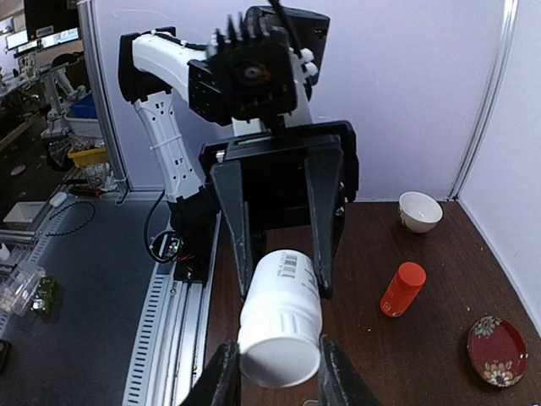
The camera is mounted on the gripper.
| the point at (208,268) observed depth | 56 cm |
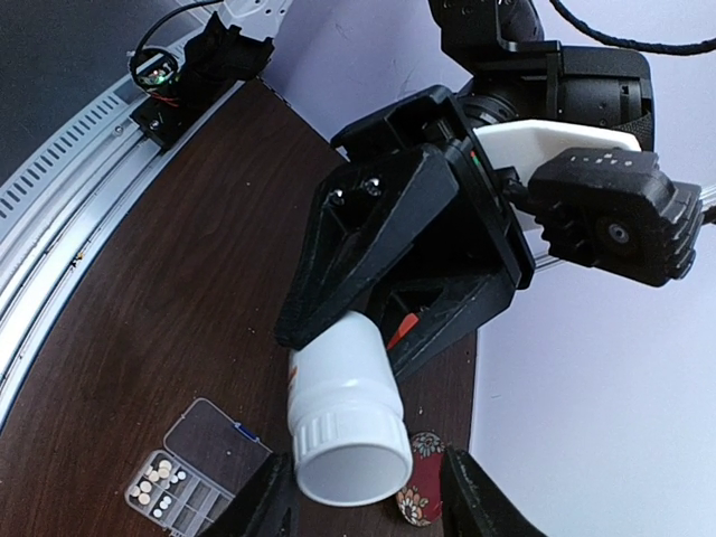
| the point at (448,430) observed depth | 64 cm |
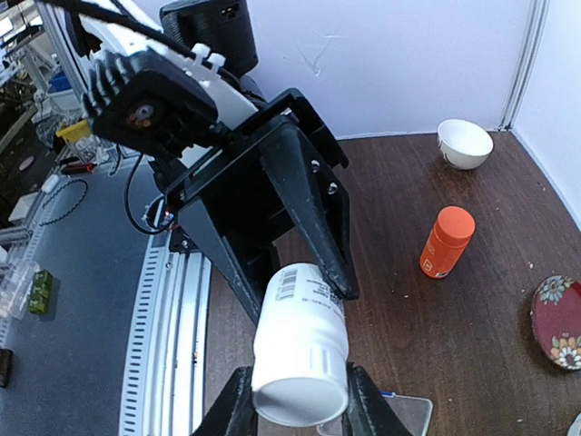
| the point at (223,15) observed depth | 16 cm |
